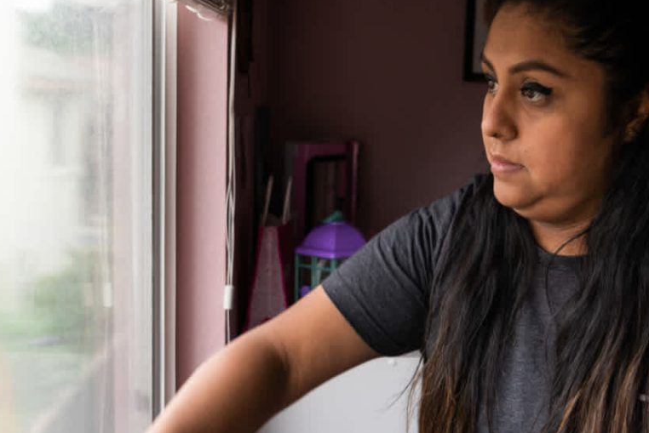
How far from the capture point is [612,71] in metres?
0.95

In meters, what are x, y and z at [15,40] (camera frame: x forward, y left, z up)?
(0.90, 0.35, 0.20)

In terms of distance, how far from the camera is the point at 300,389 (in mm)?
959

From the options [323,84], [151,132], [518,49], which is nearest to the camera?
[518,49]

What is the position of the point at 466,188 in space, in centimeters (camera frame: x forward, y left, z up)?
(116, -21, 4)

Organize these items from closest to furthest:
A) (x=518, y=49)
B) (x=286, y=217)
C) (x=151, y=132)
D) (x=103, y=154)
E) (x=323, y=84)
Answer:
(x=518, y=49), (x=103, y=154), (x=151, y=132), (x=286, y=217), (x=323, y=84)

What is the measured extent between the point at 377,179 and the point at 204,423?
1988 millimetres

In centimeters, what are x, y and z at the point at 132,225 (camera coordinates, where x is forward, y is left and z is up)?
(145, 35, -2)

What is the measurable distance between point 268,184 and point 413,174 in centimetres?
71

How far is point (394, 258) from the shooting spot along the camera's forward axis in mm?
1100

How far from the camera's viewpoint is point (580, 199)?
994 mm

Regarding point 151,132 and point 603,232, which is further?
point 151,132

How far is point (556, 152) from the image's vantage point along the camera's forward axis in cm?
95

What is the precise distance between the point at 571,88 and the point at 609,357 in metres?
0.33

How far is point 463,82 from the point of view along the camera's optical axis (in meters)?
2.69

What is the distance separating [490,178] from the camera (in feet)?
3.74

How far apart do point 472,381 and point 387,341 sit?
128 mm

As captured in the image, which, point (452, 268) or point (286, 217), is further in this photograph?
point (286, 217)

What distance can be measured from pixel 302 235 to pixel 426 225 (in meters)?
1.29

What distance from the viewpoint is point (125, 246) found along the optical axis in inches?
55.4

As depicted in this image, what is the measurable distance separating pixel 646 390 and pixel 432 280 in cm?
32

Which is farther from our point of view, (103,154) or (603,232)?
(103,154)

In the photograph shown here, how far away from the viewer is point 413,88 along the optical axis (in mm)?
2697
